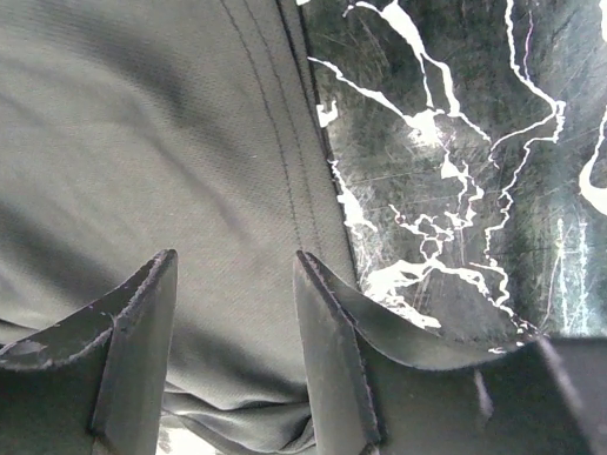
Query: How far the fingers are from the stitched hem at <288, 125> (inches)?
Result: 1.9 inches
